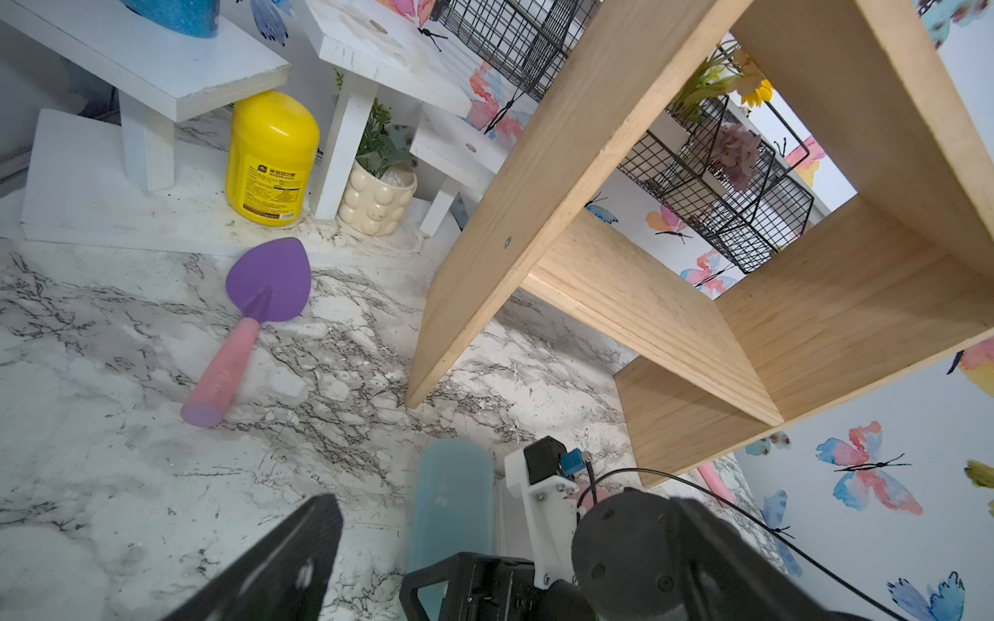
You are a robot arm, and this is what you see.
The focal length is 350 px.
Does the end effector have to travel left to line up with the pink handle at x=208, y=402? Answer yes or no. yes
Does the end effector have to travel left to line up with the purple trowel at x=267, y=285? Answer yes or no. yes
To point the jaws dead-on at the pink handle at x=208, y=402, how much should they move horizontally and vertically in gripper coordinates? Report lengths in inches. To center the pink handle at x=208, y=402 on the tool axis, the gripper moves 8.5 inches left and 3.2 inches down.
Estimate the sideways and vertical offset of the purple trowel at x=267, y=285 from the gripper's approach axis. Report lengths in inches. Aligning the claw with the purple trowel at x=267, y=285 in the gripper frame takes 9.5 inches left and 1.9 inches down.
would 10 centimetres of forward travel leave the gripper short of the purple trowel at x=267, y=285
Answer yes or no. yes
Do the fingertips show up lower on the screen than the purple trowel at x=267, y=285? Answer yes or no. Yes.
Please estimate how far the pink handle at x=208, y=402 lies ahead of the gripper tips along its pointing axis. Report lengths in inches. The along-axis distance from the fingertips to the pink handle at x=208, y=402 works out to 5.6 inches.
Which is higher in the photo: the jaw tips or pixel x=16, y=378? Pixel x=16, y=378 is higher in the photo.
